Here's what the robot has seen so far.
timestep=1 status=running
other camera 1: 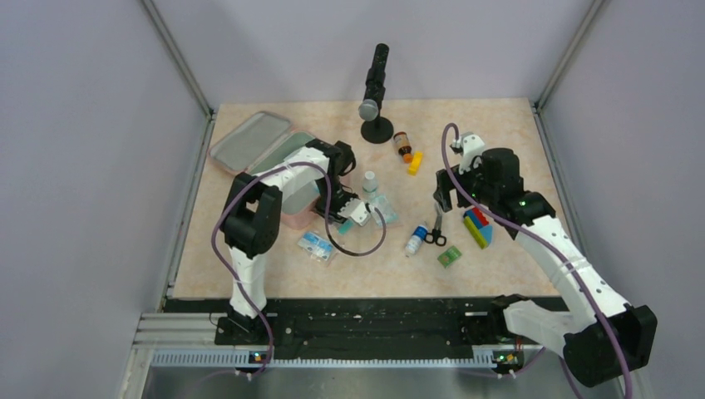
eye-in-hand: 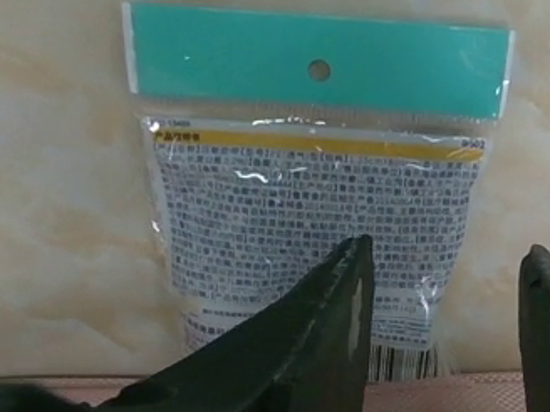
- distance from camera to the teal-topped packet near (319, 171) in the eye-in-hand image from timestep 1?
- 16.7 cm
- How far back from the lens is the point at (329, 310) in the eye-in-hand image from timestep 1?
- 10.6 cm
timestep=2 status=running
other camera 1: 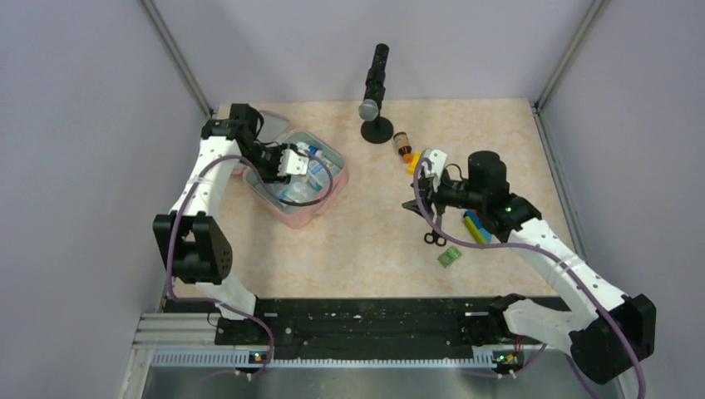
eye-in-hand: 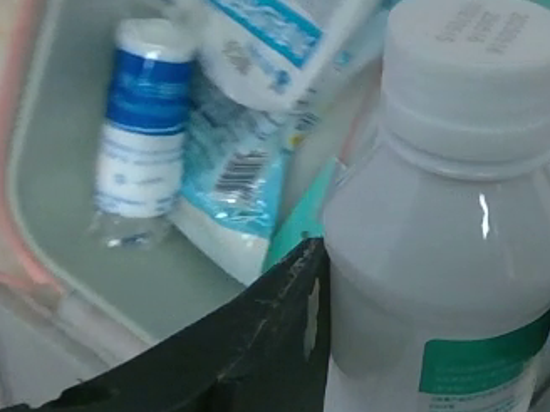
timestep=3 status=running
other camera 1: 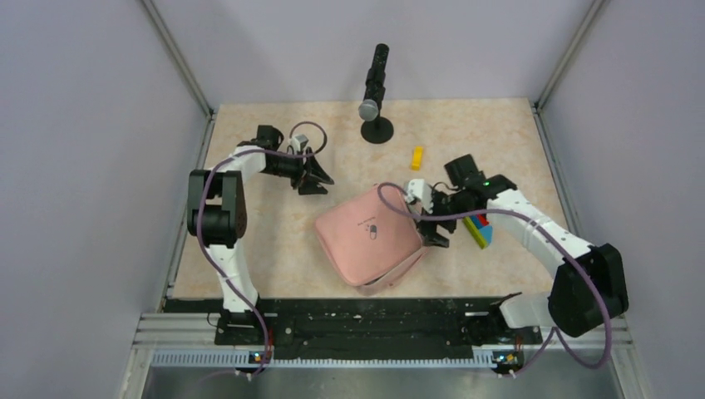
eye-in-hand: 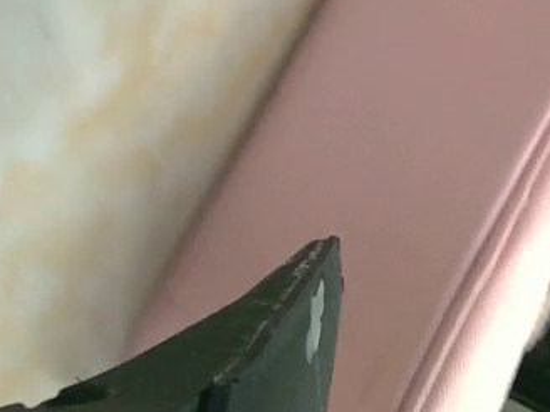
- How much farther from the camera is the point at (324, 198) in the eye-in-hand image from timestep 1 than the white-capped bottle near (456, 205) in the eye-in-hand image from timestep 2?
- 6.2 cm
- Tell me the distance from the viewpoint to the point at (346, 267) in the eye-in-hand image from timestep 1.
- 12.8 cm
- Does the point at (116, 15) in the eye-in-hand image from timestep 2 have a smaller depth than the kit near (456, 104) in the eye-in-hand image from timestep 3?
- no
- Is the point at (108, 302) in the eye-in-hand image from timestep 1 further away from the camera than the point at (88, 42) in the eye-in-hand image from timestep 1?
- yes
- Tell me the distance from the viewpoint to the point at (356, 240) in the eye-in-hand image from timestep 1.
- 15.3 cm
